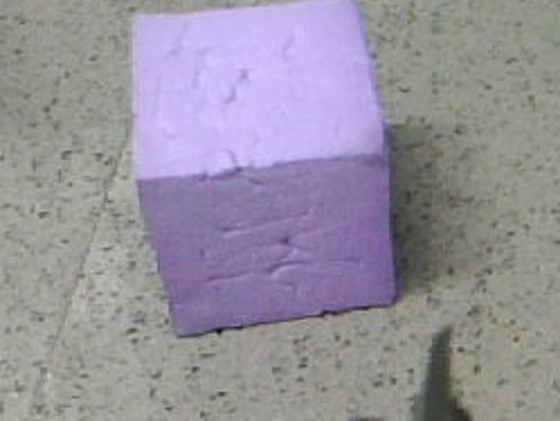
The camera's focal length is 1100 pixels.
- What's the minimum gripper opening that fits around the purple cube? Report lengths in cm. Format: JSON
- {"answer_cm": 5.8}
